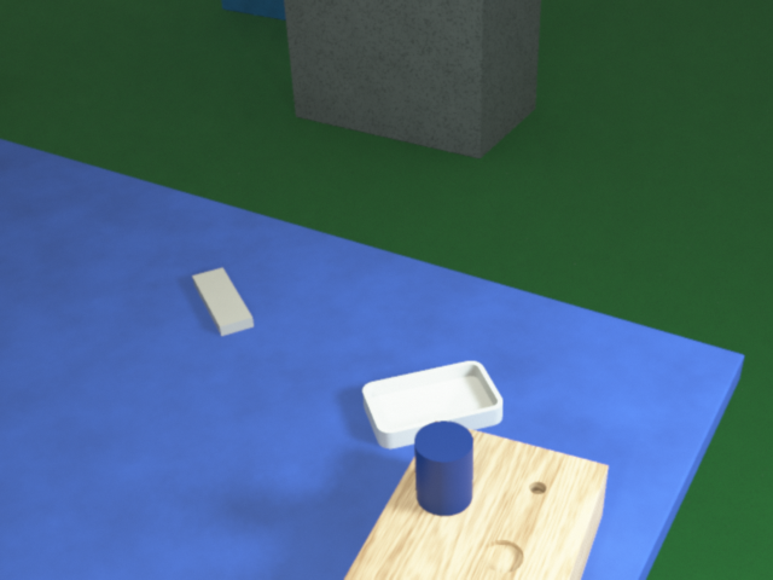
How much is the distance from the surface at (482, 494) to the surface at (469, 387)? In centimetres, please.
17 centimeters
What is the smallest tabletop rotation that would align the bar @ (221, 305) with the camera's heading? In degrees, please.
23°
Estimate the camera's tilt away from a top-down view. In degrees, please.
55°
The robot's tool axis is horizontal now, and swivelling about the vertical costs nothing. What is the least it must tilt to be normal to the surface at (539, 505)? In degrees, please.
90°
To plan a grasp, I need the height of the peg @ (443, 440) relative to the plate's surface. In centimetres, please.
5 centimeters
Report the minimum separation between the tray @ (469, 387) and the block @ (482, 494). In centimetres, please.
3 centimeters
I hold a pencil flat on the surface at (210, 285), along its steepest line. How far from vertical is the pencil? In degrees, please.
90°
